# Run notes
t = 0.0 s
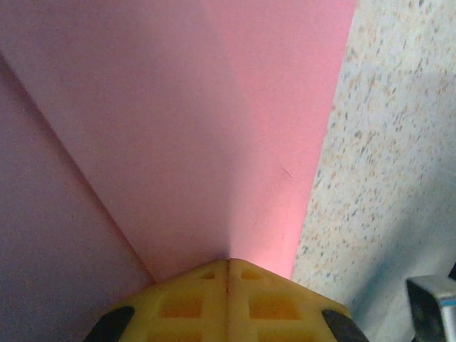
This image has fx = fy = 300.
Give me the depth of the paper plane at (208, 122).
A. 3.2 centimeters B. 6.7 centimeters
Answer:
B
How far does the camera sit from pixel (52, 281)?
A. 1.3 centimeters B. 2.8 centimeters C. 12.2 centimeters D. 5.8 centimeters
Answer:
D
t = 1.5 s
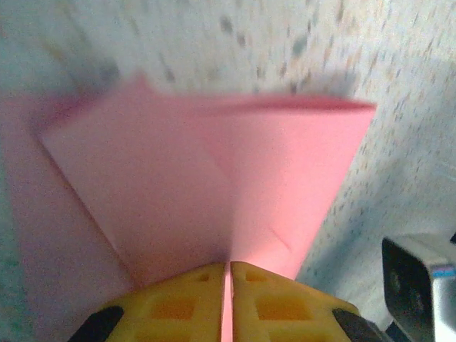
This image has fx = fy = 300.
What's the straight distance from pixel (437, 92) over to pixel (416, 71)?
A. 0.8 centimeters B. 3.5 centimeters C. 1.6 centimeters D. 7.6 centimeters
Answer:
B
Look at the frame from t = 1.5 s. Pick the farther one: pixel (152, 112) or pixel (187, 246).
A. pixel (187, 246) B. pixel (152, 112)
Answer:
A
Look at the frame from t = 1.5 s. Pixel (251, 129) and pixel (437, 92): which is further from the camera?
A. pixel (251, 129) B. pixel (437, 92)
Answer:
B
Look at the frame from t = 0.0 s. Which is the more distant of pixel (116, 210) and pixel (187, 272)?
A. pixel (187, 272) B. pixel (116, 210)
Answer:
A
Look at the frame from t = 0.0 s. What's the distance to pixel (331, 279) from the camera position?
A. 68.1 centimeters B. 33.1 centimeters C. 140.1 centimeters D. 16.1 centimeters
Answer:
D
